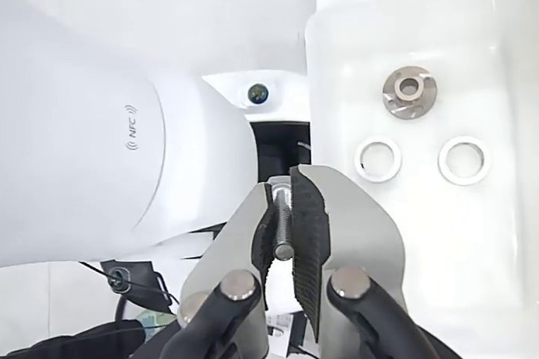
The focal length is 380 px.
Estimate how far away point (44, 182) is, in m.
0.251
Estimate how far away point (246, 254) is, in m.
0.099
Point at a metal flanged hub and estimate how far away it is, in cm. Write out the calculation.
Position in the image: (408, 88)
Endpoints: (383, 93), (436, 93)
Size in pixels = 436 - 383 = 53 px
Real size ≈ 5.6 cm
Distance = focal length * real size / size in pixels = 380 * 5.6 / 53 = 40.2 cm
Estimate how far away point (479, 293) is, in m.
0.371
